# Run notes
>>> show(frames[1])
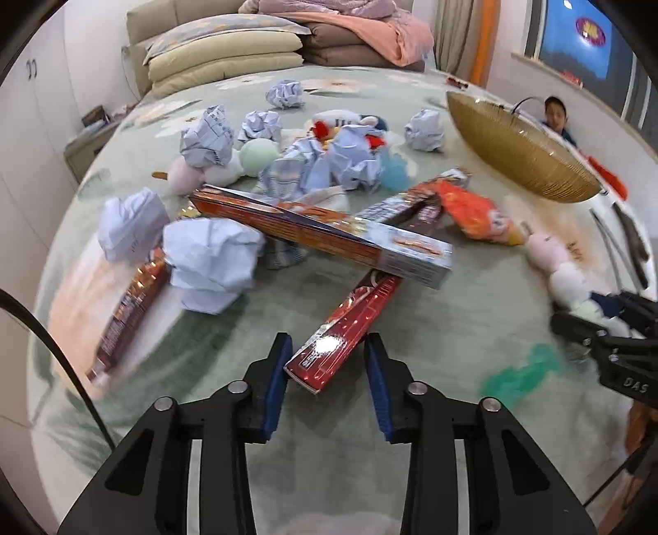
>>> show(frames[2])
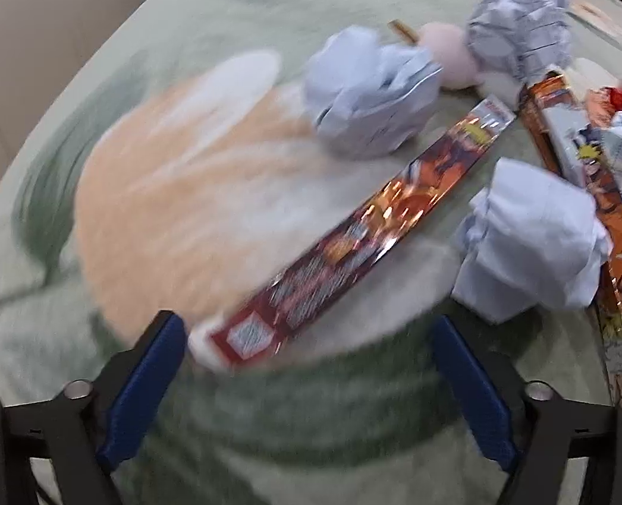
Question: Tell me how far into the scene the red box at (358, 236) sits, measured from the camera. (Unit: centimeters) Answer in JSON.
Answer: {"result_cm": 11.9}

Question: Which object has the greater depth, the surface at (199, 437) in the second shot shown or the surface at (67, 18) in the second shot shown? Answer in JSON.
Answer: {"result": "surface at (67, 18) in the second shot shown"}

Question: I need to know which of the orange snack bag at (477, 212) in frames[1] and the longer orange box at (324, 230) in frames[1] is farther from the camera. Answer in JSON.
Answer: {"result": "orange snack bag"}

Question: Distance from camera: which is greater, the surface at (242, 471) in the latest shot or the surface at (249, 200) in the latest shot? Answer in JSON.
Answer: {"result": "surface at (249, 200) in the latest shot"}

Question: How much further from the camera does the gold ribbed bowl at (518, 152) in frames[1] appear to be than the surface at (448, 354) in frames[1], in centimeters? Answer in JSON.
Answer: {"result_cm": 5.3}

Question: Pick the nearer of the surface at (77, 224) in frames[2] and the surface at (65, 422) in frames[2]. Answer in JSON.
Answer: {"result": "surface at (65, 422) in frames[2]"}

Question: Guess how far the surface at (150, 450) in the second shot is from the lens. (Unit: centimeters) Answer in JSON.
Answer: {"result_cm": 9.8}

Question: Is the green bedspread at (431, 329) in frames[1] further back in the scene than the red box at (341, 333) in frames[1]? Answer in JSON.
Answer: {"result": true}

